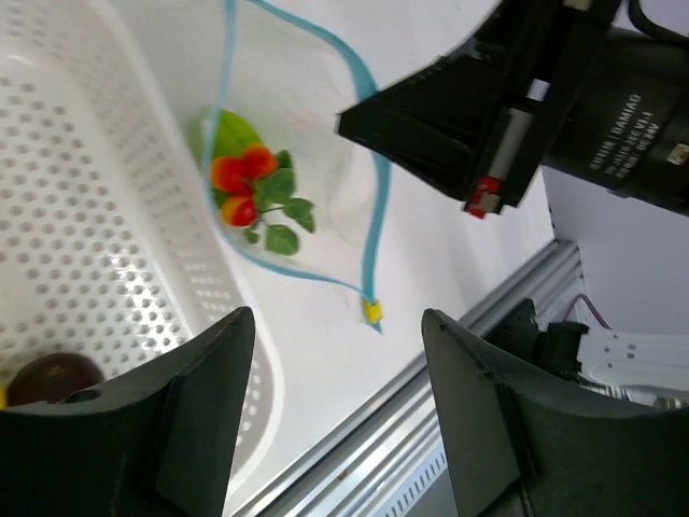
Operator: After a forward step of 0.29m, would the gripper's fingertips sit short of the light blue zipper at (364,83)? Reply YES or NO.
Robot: NO
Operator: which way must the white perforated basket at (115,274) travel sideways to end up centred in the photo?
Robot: right
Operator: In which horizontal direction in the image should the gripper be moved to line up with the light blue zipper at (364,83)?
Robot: right
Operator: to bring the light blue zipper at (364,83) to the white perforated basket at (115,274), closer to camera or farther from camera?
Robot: farther
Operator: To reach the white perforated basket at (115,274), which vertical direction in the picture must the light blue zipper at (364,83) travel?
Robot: down
